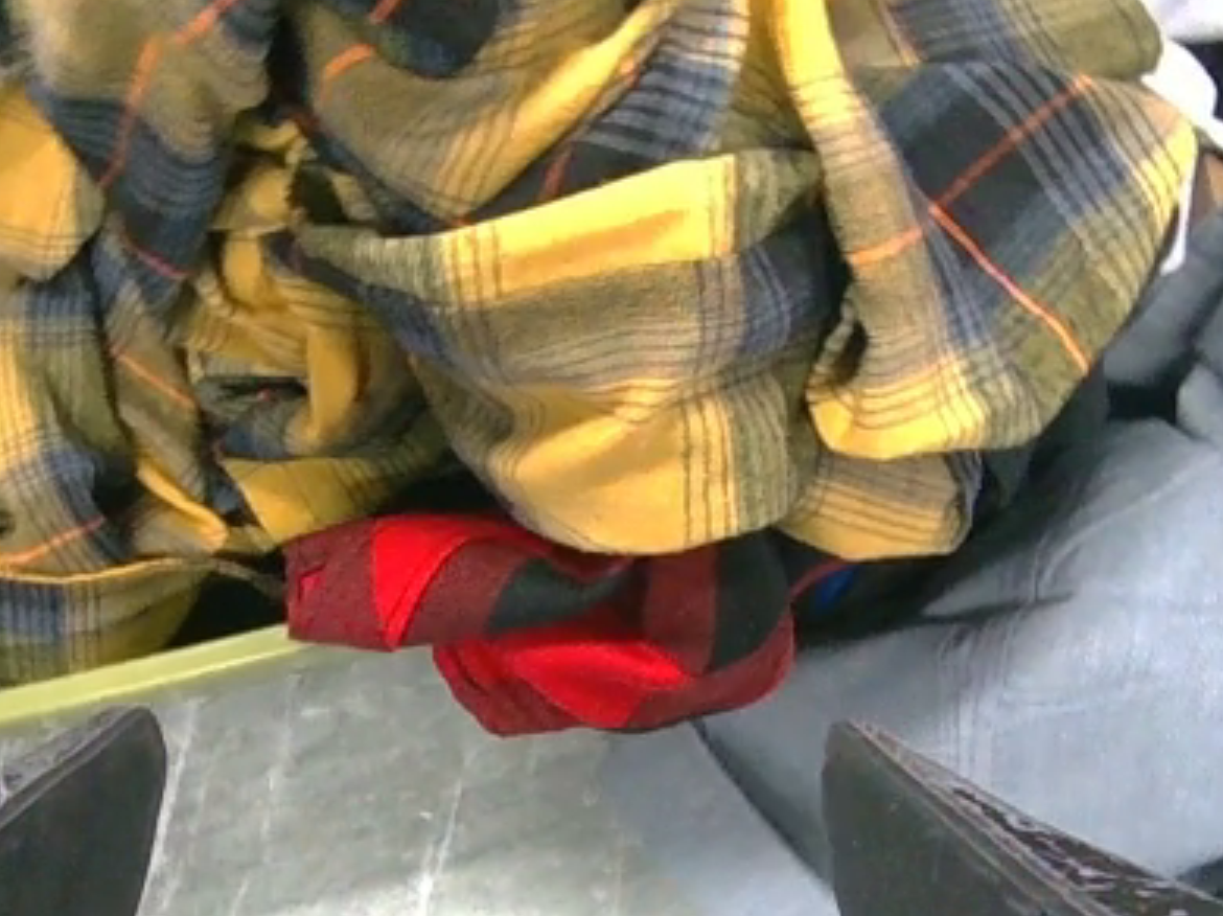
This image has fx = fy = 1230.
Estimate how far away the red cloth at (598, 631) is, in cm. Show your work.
Physical size ≈ 12.1 cm
Edge pixels: (289, 611), (796, 645)
Size in the image = sqrt((796 - 289)^2 + (645 - 611)^2) = 508 px
Distance = focal length * physical size / size in the image = 1230 * 12.1 / 508 = 29.3 cm
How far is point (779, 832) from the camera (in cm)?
42.0
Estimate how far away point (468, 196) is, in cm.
21.4
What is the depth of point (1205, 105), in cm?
29.6
